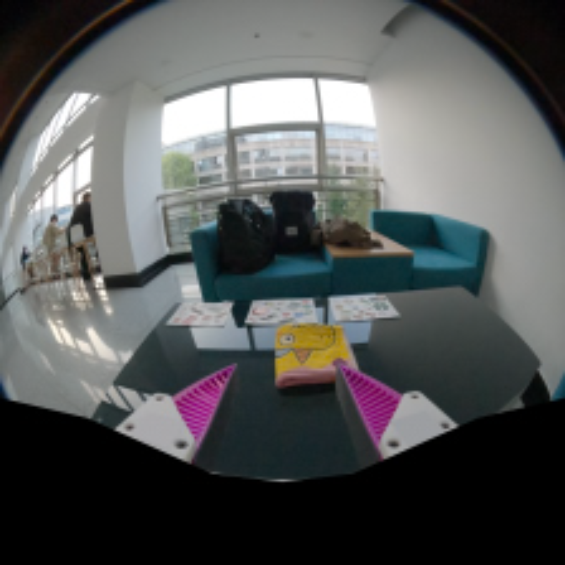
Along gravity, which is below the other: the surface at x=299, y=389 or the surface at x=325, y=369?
surface at x=299, y=389
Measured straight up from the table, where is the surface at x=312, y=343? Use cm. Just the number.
2.8
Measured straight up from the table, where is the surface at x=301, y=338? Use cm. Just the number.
3.1
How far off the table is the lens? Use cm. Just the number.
35.6
